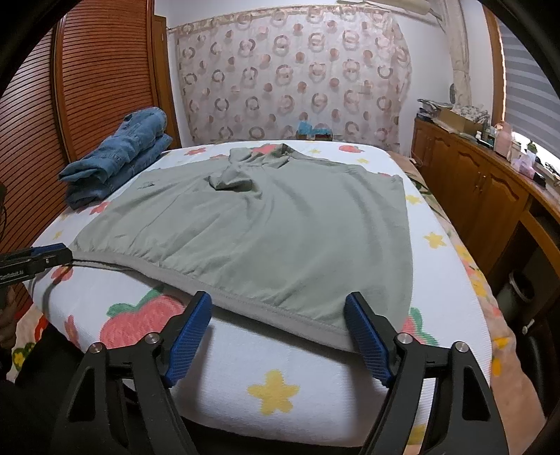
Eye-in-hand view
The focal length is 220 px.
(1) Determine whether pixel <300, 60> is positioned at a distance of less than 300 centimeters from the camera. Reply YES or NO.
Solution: YES
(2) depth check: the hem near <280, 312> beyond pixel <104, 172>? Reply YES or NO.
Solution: NO
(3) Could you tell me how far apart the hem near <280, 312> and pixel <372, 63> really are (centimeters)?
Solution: 224.7 centimeters
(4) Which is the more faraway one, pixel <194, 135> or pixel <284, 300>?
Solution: pixel <194, 135>
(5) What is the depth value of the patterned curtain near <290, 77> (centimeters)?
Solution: 163.9 centimeters
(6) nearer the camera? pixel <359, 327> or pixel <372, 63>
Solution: pixel <359, 327>
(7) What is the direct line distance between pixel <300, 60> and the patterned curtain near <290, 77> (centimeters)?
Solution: 20.5 centimeters
